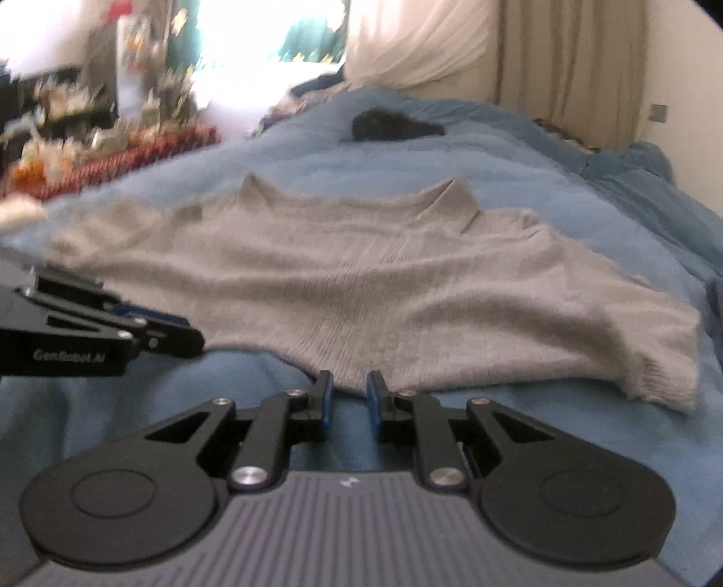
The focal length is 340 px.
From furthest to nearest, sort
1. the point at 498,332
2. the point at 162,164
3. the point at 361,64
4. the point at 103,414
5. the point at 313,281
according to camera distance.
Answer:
the point at 361,64
the point at 162,164
the point at 313,281
the point at 498,332
the point at 103,414

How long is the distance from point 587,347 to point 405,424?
113 millimetres

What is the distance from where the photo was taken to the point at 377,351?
0.566 ft

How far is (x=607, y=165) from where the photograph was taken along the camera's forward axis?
38.46 inches

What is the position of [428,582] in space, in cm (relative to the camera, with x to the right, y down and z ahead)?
(1.1, 4.0, 3.4)

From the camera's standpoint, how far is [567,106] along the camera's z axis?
1200 mm

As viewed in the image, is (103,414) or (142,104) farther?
(142,104)

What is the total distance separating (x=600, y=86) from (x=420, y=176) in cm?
152.3

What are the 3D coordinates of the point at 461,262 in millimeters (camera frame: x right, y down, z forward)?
(77, -25, 223)

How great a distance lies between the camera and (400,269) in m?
0.22

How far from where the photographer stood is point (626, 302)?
17.0 cm

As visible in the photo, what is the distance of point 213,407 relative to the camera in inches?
3.27

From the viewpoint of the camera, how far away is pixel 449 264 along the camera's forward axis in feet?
0.73

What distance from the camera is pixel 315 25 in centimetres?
147.3

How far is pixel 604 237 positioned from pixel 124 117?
2951 millimetres

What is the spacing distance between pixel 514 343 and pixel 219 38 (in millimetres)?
2586

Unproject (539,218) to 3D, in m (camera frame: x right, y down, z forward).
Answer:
(0.177, -0.075, 0.270)

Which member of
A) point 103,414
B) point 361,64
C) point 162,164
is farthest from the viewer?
point 361,64

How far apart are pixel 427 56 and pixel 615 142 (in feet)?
3.51

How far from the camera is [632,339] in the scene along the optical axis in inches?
5.18

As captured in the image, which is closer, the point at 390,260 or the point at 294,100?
the point at 390,260

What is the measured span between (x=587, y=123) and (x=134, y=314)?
1892mm

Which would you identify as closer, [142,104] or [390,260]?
[390,260]
